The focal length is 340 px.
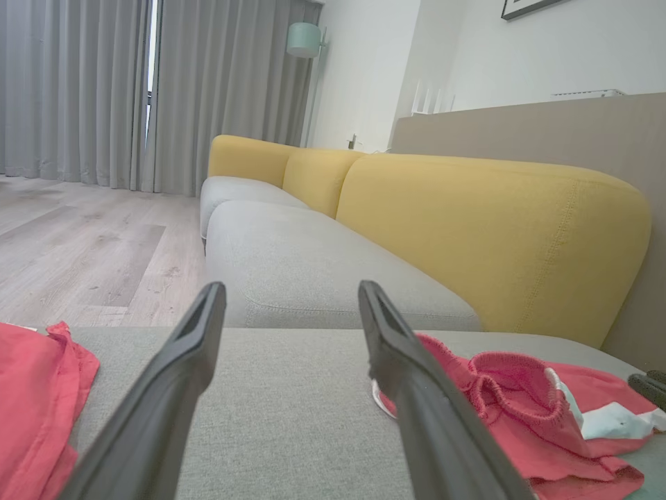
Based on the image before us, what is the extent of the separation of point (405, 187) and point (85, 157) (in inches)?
122.31

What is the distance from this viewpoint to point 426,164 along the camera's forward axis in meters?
1.18

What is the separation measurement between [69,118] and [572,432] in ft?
12.46

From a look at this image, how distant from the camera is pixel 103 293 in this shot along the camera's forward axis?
1117 millimetres

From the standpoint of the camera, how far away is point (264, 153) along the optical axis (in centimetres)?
266.8

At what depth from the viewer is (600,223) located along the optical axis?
0.74m

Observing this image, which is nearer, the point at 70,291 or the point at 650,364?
the point at 650,364

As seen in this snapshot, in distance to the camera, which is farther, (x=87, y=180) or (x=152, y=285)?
(x=87, y=180)

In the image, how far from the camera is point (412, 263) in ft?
3.60

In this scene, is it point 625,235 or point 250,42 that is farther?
point 250,42

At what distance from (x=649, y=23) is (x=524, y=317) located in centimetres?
108.1

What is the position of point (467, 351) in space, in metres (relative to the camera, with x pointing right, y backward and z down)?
(0.181, -0.476, 0.138)

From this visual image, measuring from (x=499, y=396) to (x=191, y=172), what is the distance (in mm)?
3484

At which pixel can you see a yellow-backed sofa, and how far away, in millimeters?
(470,230), 912 millimeters

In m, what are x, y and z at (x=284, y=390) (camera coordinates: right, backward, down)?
(-0.044, -0.301, 0.128)

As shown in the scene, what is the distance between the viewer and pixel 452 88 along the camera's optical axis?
1.93 m

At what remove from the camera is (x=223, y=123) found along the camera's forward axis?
328.1 centimetres

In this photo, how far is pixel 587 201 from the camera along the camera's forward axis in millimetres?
729
